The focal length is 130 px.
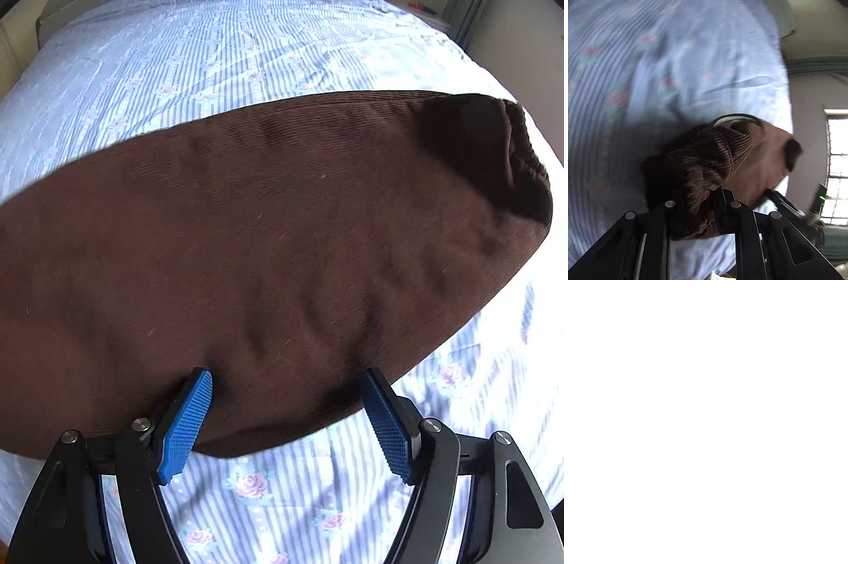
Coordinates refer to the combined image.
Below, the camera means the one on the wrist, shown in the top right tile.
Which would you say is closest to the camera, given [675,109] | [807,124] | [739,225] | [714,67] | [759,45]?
[739,225]

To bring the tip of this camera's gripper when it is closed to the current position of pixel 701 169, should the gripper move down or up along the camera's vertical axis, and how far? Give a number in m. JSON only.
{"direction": "up", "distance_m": 0.020}

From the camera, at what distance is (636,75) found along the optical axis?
117 mm

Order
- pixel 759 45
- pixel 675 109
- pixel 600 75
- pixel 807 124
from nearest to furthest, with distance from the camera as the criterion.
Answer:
pixel 600 75
pixel 675 109
pixel 759 45
pixel 807 124

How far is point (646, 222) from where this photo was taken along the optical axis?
0.059 meters

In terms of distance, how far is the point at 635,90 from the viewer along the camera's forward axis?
119 mm

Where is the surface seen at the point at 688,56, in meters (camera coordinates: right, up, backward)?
(-0.028, 0.124, -0.166)

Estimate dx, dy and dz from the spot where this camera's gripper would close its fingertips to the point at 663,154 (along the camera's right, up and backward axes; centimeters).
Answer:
(-4.4, 2.4, -1.3)

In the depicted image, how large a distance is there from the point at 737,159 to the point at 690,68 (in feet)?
0.473

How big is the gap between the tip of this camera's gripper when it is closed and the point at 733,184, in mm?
90

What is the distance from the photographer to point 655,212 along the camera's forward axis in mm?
68

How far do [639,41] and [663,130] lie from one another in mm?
121

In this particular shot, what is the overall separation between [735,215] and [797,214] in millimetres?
234

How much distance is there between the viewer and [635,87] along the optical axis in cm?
11.9

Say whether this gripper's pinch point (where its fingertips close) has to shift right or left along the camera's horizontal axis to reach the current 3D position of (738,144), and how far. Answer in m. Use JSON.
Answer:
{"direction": "right", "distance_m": 0.031}

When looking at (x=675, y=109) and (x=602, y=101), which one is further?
(x=675, y=109)

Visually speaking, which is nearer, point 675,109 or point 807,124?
point 675,109

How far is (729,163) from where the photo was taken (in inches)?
3.88

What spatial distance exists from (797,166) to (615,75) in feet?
5.934

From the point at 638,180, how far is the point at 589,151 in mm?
62

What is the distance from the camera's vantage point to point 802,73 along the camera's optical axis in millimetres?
1473

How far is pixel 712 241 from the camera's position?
0.221 meters

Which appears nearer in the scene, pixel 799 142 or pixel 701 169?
pixel 701 169

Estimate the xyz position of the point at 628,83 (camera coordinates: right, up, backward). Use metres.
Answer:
(-0.082, 0.061, -0.113)

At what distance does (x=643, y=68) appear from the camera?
0.122 meters

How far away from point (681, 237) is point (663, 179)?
7.1 centimetres

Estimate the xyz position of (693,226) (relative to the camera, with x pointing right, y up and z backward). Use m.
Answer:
(-0.008, -0.054, -0.070)
